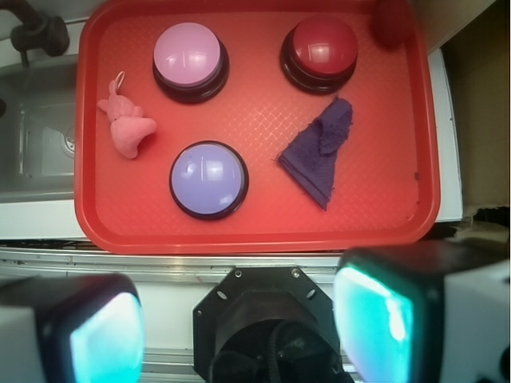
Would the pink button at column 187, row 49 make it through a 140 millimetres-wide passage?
yes
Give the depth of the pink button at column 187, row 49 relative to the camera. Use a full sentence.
From where the picture was taken, the pink button at column 187, row 49 is about 28.7 centimetres away.
